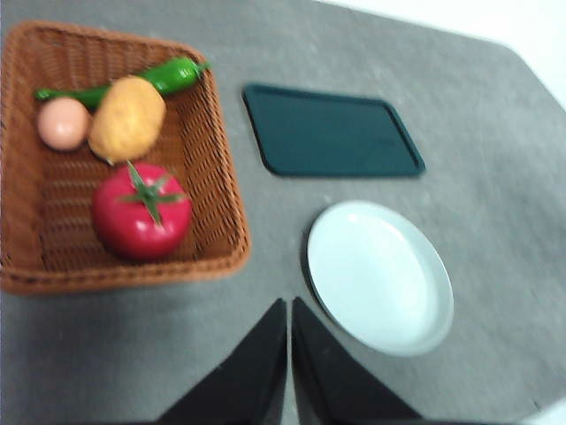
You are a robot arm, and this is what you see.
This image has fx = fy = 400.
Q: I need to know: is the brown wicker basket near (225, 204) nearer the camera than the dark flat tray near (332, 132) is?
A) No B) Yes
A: B
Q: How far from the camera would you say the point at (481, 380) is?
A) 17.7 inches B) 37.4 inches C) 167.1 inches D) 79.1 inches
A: A
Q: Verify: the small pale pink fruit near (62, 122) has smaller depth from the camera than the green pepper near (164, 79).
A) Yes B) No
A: A
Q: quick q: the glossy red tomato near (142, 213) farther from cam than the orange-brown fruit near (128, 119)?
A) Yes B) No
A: B
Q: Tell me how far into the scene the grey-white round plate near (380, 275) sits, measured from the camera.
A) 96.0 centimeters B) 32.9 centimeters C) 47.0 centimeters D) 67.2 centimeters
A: C
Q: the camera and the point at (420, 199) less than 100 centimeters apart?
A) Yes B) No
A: A
